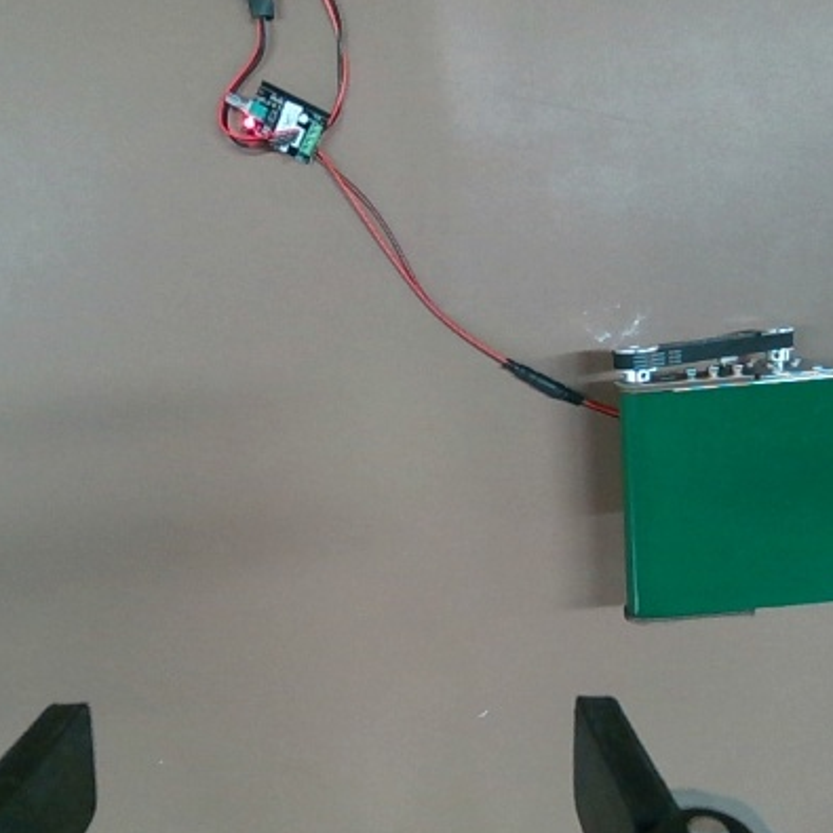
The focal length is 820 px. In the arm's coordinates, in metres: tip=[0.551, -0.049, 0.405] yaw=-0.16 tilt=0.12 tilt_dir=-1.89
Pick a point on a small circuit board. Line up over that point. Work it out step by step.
Small circuit board: at (296, 125)
Spot straight below the gripper: (387, 375)
Gap right in the image ≈ -0.055 m
Gap up in the image ≈ 0.166 m
Image right, in the arm's axes = (cos(yaw), sin(yaw)) = (cos(-0.16), sin(-0.16)) = (0.987, -0.159)
Image up, in the arm's axes = (-sin(yaw), cos(yaw)) = (0.159, 0.987)
Move = gap right · image right + gap up · image up = -0.055 · (0.987, -0.159) + 0.166 · (0.159, 0.987) = (-0.028, 0.173) m
Target = tip + move = (0.551, -0.049) + (-0.028, 0.173) = (0.523, 0.124) m
Distance to move = √((-0.028)² + 0.173²) = 0.175 m
Lined up already (within 0.02 m)? 0.175 ≥ 0.02, so no
